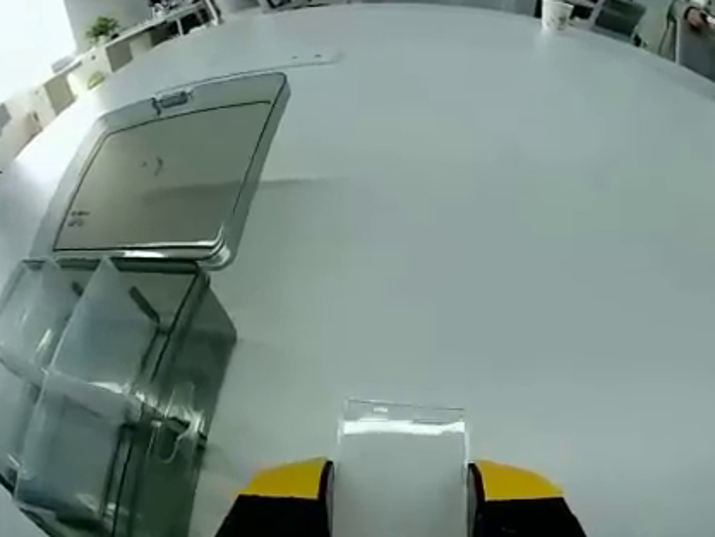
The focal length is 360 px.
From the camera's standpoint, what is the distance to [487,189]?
216mm

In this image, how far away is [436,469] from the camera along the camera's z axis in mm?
109

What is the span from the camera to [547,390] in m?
0.129

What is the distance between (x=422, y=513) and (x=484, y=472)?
3.3 centimetres

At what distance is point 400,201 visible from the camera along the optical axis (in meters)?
0.214

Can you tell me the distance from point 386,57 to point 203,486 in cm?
48.5

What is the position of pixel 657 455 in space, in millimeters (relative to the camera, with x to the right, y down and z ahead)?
(128, 78, 99)

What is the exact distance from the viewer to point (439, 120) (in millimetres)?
283

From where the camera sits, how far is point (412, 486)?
0.106m

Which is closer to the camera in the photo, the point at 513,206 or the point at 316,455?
the point at 316,455

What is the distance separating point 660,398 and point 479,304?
104 millimetres

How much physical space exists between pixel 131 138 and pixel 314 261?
150 millimetres

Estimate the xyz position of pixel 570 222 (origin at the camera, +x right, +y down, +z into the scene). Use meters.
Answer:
(0.129, -0.031, 0.193)

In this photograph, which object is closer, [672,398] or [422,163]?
[672,398]

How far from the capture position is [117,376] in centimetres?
9.6

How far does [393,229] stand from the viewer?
19.8 centimetres

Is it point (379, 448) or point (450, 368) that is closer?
point (379, 448)
